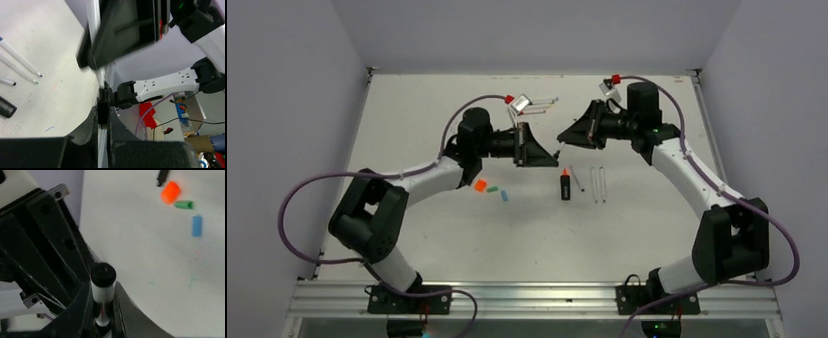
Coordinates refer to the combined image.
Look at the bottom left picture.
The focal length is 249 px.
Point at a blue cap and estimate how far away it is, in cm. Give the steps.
Position in the image: (197, 225)
Edge pixels: (196, 237), (197, 215)
Span in the image = √((197 - 196)² + (237 - 215)²) = 22 px
Actual span ≈ 3.2 cm
Distance = focal length × actual span / span in the image = 249 × 3.2 / 22 = 36.2 cm
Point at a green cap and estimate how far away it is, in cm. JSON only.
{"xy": [183, 204], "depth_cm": 38.5}
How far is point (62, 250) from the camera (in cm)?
19.1
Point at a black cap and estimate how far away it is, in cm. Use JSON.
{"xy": [163, 174], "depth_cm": 42.0}
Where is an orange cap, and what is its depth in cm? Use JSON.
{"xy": [170, 193], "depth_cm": 40.5}
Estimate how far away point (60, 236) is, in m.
0.19
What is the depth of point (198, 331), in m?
0.39
